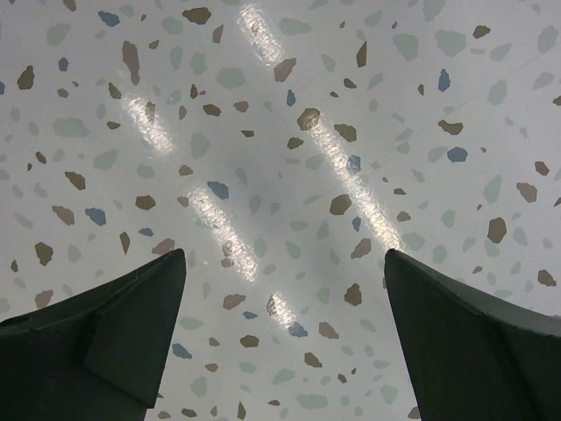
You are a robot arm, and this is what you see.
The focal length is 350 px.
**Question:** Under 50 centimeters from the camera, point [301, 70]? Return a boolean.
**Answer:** true

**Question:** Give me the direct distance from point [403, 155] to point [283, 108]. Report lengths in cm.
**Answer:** Looks like 10.0 centimeters.

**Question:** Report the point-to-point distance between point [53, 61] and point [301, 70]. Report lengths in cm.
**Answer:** Somewhere around 18.7 centimeters.

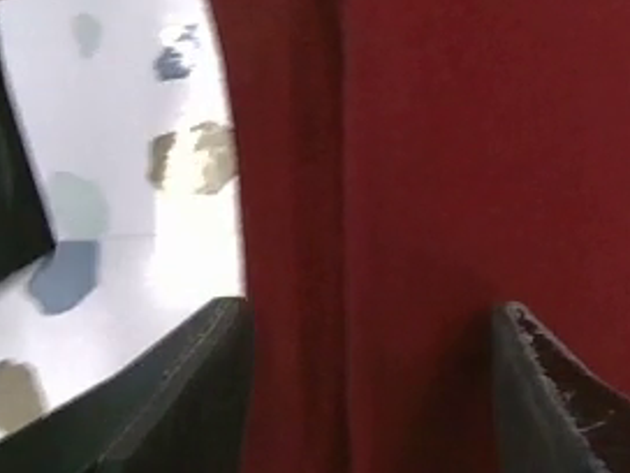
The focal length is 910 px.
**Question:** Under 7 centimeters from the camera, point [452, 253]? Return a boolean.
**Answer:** false

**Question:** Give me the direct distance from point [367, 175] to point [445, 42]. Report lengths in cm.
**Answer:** Looks like 2.8 centimeters.

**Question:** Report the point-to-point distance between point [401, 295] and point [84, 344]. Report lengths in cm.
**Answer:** Somewhere around 6.1 centimeters.

